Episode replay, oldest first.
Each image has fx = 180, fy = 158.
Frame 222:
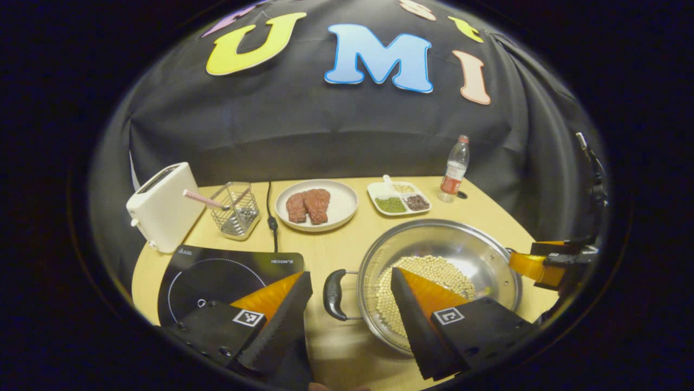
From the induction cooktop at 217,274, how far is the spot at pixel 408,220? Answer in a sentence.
As the crow flies, the induction cooktop at 217,274 to the spot at pixel 408,220 is 44.1 cm.

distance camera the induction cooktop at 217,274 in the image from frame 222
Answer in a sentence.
The z-distance from the camera to the induction cooktop at 217,274 in the image from frame 222 is 19.5 cm.

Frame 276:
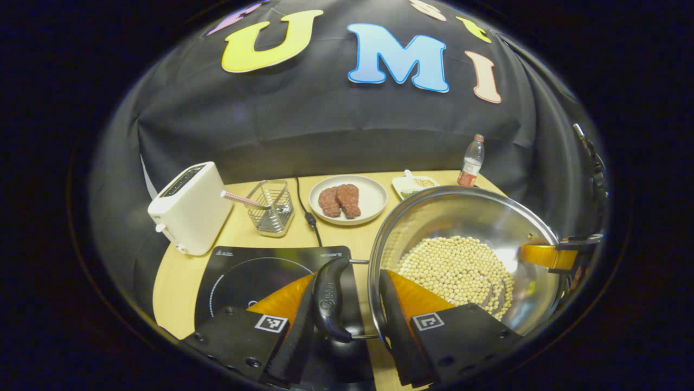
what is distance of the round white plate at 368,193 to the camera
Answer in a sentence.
The camera depth at the round white plate at 368,193 is 53.2 cm.

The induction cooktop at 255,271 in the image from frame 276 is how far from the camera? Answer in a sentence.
Relative to the camera, the induction cooktop at 255,271 in the image from frame 276 sits at a depth of 25.0 cm.

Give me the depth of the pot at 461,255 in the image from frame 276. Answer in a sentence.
The image puts the pot at 461,255 in the image from frame 276 at a depth of 18.6 cm.

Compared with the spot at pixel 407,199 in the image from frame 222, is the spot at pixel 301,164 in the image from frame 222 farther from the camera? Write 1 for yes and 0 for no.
1

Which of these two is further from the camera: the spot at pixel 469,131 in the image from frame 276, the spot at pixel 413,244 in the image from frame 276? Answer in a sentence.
Checking the spot at pixel 469,131 in the image from frame 276 against the spot at pixel 413,244 in the image from frame 276, the farther from the camera turns out to be the spot at pixel 469,131 in the image from frame 276.

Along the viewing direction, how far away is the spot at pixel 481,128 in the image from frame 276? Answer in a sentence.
The depth of the spot at pixel 481,128 in the image from frame 276 is 53.2 cm.

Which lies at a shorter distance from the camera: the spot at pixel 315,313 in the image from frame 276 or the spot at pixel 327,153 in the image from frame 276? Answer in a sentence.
The nearer to the camera, of the spot at pixel 315,313 in the image from frame 276 and the spot at pixel 327,153 in the image from frame 276, is the spot at pixel 315,313 in the image from frame 276.

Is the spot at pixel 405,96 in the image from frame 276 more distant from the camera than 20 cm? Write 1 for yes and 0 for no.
1

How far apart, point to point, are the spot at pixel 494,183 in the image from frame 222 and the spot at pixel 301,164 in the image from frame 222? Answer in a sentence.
The 3D distance between the spot at pixel 494,183 in the image from frame 222 and the spot at pixel 301,164 in the image from frame 222 comes to 99.7 cm.

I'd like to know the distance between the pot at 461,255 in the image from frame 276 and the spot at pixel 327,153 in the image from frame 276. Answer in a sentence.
The real-world distance between the pot at 461,255 in the image from frame 276 and the spot at pixel 327,153 in the image from frame 276 is approximately 52.0 cm.

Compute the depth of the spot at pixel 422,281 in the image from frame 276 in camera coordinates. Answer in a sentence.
In camera coordinates, the spot at pixel 422,281 in the image from frame 276 has a depth of 16.5 cm.

